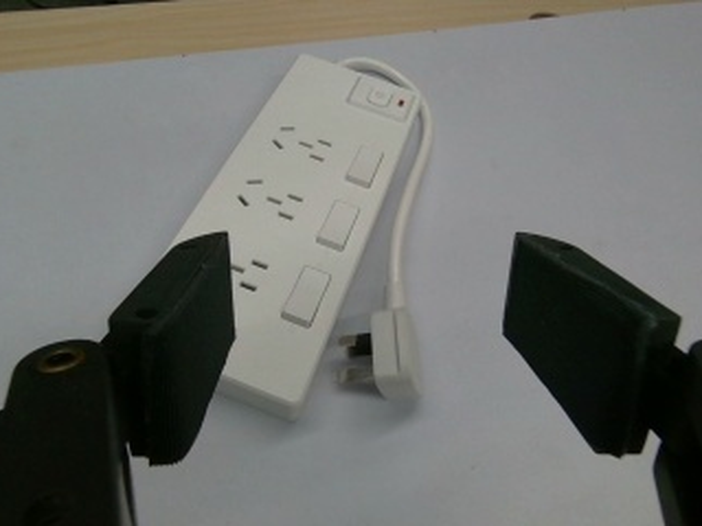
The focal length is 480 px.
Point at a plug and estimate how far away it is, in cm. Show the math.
Location: (387, 345)
Opposite edges: (379, 312), (379, 391)
Apparent size = 391 - 312 = 79 px
Actual size ~ 3.4 cm
Depth = focal length * actual size / apparent size = 480 * 3.4 / 79 = 20.7 cm
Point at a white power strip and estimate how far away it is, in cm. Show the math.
Location: (292, 198)
Opposite edges: (203, 198), (359, 259)
Apparent size = sqrt((359 - 203)**2 + (259 - 198)**2) = 168 px
Actual size ~ 8.4 cm
Depth = focal length * actual size / apparent size = 480 * 8.4 / 168 = 24.0 cm
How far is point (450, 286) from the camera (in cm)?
26.0
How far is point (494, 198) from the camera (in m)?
0.298
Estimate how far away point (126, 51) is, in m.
0.335
